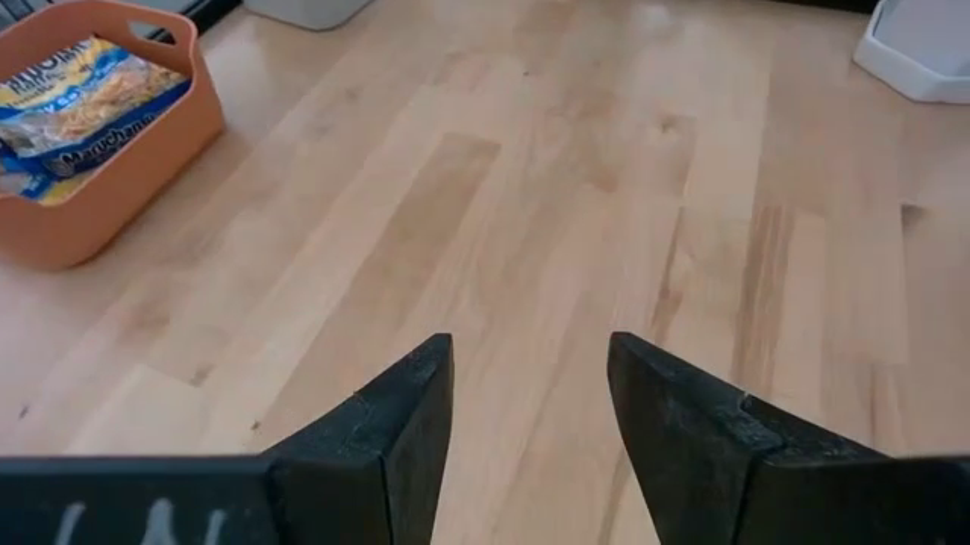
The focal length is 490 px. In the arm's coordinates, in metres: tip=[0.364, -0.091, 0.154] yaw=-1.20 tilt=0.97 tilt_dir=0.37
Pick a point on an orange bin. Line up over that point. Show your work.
Orange bin: at (55, 235)
Where the gripper would land: (511, 505)
Error right in the picture ≈ -0.282 m
Error up in the picture ≈ 0.152 m
Picture right, in the arm's axes = (cos(yaw), sin(yaw)) = (cos(-1.20), sin(-1.20)) = (0.362, -0.932)
Picture up, in the arm's axes = (-sin(yaw), cos(yaw)) = (0.932, 0.362)
Move = error right · picture right + error up · picture up = -0.282 · (0.362, -0.932) + 0.152 · (0.932, 0.362) = (0.040, 0.318) m
New position = tip + move = (0.364, -0.091) + (0.040, 0.318) = (0.404, 0.227) m
Distance to move = √(0.040² + 0.318²) = 0.321 m
Lined up before the move (within 0.02 m)? 0.321 ≥ 0.02, so no
